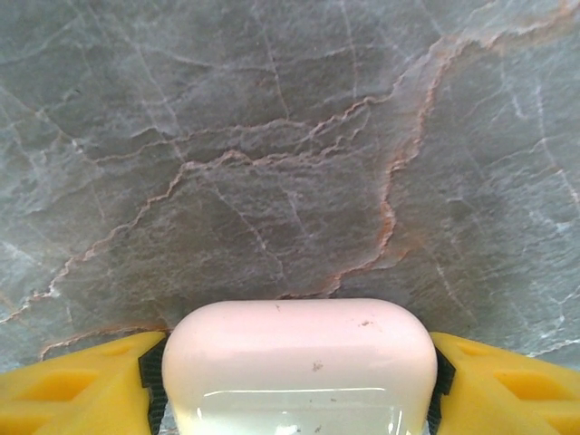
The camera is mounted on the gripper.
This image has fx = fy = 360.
**Question:** How far is the point at 62,236 to the grey marbled table at pixel 272,136? Tell me briefly.
**Answer:** 5.3 cm

**Question:** Give me the depth of the point at 205,27. Answer in a sentence.
**Answer:** That's 6.3 cm.

**Question:** How far away from the viewer does the point at 169,257 sit? Tell me briefly.
**Answer:** Maybe 8.2 cm.

**Question:** Can you tell if the grey marbled table at pixel 272,136 is more than 10 cm away from the camera? Write 1 for yes and 0 for no.
**Answer:** 0

**Question:** What's the camera depth reading for the point at 56,46? Tell me briefly.
**Answer:** 6.4 cm.

**Question:** Does the point at 62,236 fall at a range of less than 19 cm from the camera? Write 1 for yes and 0 for no.
**Answer:** 1

**Question:** Say whether the point at 140,123 is located less than 13 cm from the camera that shot this. Write 1 for yes and 0 for no.
**Answer:** 1

